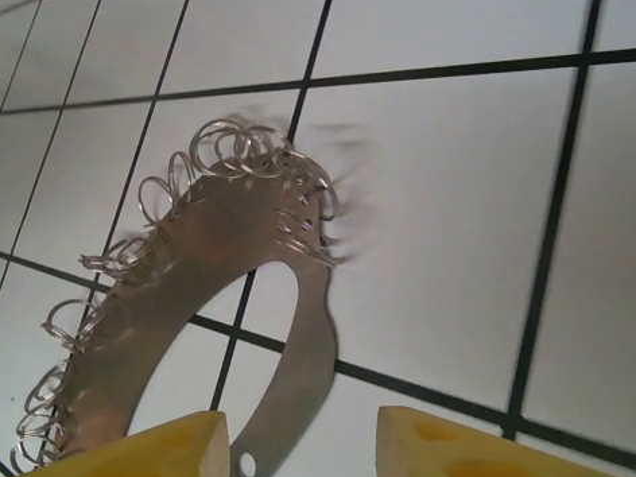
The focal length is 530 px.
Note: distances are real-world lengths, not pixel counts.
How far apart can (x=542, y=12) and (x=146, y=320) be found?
185mm

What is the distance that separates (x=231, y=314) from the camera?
0.199 meters

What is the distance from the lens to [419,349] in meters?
0.154

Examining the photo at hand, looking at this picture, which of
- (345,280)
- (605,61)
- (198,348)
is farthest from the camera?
(198,348)

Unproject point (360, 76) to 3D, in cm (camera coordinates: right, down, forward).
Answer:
(1.5, -5.9, 19.6)

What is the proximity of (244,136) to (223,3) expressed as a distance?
0.084 metres

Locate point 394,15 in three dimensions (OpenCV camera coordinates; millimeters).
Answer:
(27, -81, 195)

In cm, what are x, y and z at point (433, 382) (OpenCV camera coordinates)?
(3.2, 4.0, 14.9)

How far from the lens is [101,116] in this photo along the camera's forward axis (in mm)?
297

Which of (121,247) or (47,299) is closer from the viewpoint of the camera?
(121,247)

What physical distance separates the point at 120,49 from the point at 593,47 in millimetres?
255

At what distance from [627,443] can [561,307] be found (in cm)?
3.3

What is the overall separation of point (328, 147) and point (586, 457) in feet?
0.405

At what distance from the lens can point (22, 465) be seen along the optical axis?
25.0 centimetres

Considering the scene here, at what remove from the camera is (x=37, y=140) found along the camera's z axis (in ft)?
1.108

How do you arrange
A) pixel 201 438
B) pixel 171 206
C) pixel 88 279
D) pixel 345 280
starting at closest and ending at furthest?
pixel 201 438 → pixel 345 280 → pixel 171 206 → pixel 88 279

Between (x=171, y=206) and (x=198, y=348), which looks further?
(x=171, y=206)

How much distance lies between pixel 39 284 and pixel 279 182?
0.168 meters

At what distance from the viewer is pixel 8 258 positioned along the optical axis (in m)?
0.316

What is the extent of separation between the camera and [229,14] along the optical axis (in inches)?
9.98

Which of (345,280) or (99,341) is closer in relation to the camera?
(345,280)

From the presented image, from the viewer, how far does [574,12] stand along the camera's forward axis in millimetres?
156

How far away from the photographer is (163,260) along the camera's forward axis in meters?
0.228
